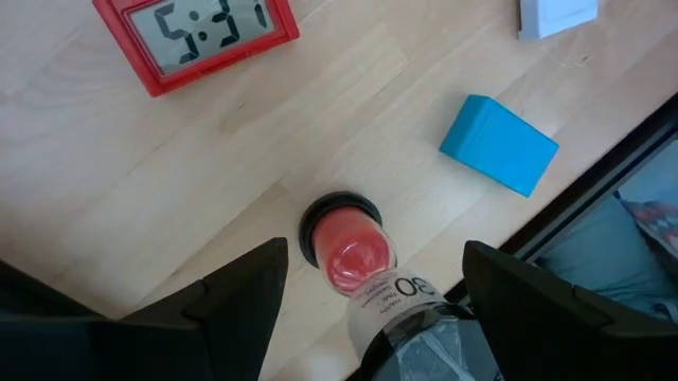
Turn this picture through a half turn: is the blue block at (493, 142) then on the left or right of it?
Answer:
left
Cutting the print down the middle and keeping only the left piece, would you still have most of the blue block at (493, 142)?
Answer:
no
